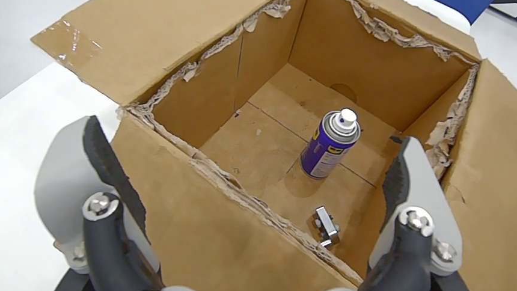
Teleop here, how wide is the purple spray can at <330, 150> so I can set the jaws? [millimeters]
The purple spray can at <330, 150>: about 41 mm.
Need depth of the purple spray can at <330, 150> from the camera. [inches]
12.6 in, roughly.
